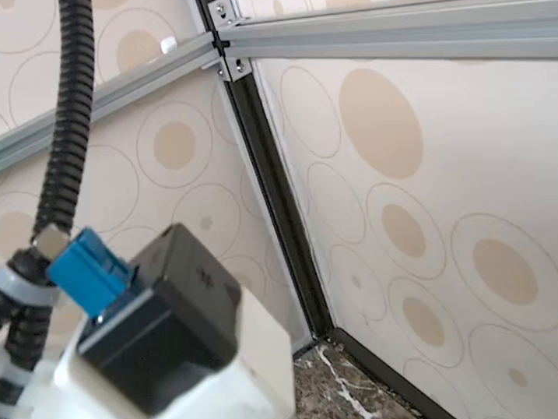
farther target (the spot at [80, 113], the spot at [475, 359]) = spot at [475, 359]
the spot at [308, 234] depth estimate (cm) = 75.9
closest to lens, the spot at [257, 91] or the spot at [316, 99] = spot at [316, 99]
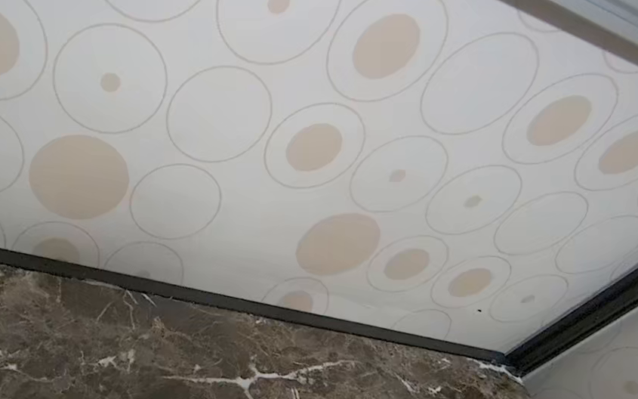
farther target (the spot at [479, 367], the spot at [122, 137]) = spot at [479, 367]
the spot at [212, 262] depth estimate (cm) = 63.1
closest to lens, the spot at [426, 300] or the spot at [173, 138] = spot at [173, 138]
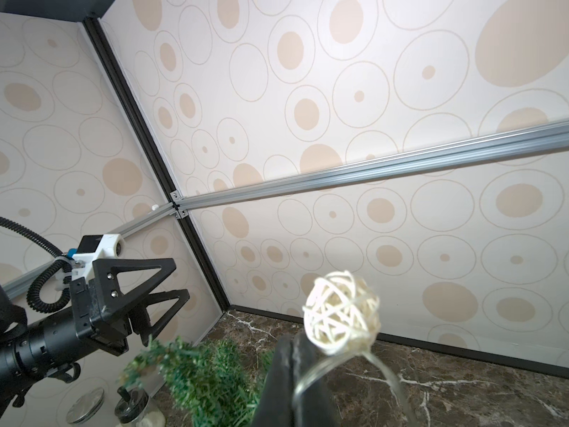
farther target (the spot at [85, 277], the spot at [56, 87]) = spot at [56, 87]
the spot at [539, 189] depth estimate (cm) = 36.4
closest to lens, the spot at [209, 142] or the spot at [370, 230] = spot at [370, 230]
